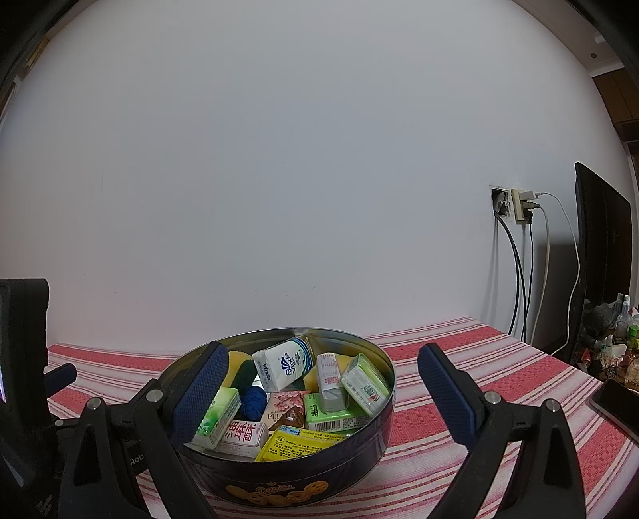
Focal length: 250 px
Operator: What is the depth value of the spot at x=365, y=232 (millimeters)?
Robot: Maybe 424 millimeters.
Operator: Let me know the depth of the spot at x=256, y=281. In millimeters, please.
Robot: Somewhere near 411 millimeters.
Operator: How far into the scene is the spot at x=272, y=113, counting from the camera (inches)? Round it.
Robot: It's about 14 inches away.
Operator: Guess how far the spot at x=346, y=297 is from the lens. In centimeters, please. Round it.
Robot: Maybe 44 centimeters.
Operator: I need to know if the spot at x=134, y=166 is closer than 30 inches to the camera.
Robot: Yes
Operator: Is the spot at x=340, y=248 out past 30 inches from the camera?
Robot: No
